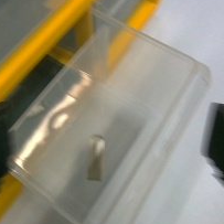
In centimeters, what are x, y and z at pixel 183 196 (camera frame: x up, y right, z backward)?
(-7.3, 6.2, -21.7)

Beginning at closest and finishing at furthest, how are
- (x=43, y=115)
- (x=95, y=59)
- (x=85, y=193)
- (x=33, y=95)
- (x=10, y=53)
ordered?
(x=10, y=53)
(x=43, y=115)
(x=95, y=59)
(x=85, y=193)
(x=33, y=95)

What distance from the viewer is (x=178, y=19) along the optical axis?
0.30 m

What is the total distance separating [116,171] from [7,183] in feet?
0.31

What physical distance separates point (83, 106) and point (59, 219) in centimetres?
10.8

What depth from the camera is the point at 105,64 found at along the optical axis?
21.0 centimetres

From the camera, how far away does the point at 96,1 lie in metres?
0.16

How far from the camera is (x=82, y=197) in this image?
21.1 centimetres

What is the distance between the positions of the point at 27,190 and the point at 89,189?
2.18 inches

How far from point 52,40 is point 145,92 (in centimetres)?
13.9

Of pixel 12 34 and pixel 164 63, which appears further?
pixel 164 63

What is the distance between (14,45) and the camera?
0.12 metres

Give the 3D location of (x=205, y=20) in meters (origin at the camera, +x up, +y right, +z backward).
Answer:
(0.113, 0.115, -0.306)

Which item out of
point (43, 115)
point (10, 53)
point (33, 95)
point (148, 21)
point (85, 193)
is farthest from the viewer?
point (148, 21)

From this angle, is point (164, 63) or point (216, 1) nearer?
point (164, 63)

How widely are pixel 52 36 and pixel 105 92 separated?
0.402 feet

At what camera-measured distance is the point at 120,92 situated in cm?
25.7

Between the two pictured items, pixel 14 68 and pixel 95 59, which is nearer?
pixel 14 68

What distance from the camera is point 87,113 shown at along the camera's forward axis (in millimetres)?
244

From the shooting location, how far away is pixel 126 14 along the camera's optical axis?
259mm

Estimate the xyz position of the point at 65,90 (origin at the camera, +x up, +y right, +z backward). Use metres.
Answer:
(0.015, -0.033, -0.168)

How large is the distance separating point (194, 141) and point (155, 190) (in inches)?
2.42

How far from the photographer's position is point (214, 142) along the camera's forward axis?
0.297 ft
